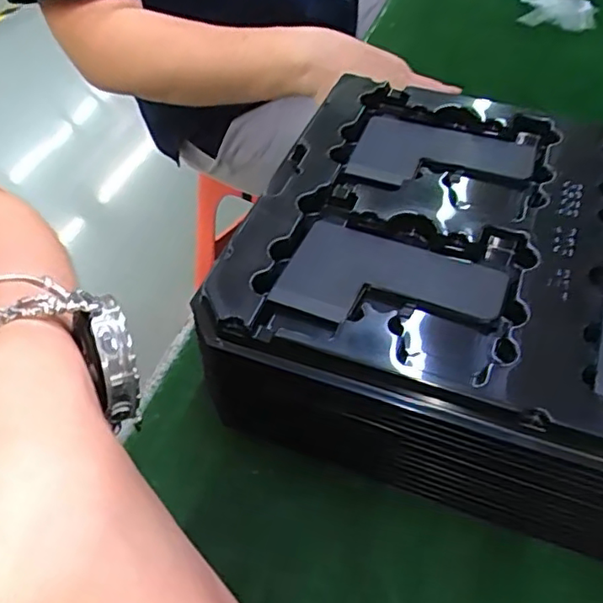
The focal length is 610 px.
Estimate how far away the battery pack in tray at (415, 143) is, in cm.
33.5
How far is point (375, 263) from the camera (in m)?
0.271
